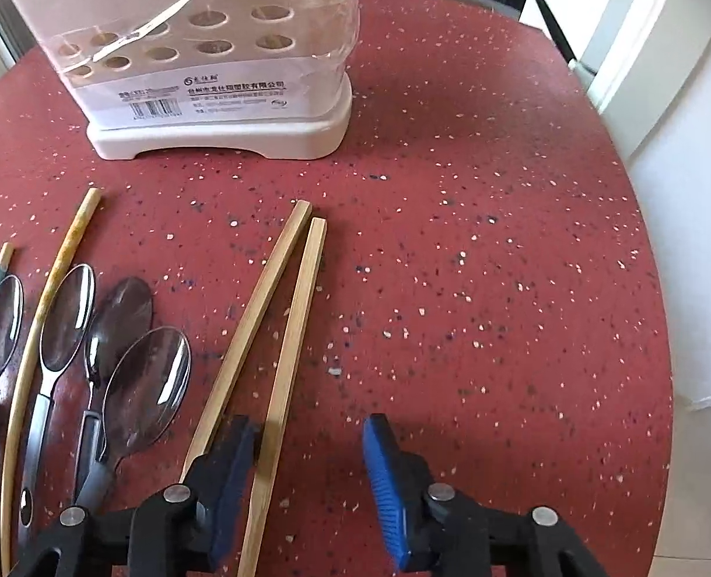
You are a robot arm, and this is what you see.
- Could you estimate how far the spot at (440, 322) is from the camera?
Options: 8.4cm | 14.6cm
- 14.6cm
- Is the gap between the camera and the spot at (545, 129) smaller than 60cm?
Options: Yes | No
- Yes
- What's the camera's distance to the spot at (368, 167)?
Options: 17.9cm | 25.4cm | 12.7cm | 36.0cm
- 17.9cm
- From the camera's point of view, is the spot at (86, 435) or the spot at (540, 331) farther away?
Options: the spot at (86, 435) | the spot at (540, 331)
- the spot at (540, 331)
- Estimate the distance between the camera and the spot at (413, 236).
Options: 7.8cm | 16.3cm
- 16.3cm
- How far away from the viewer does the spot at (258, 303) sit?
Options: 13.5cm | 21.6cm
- 13.5cm
